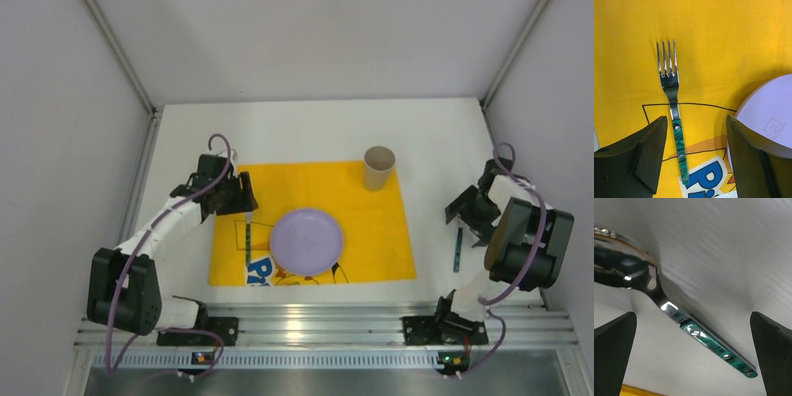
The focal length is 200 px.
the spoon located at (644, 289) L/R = left
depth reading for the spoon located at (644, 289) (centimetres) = 11.9
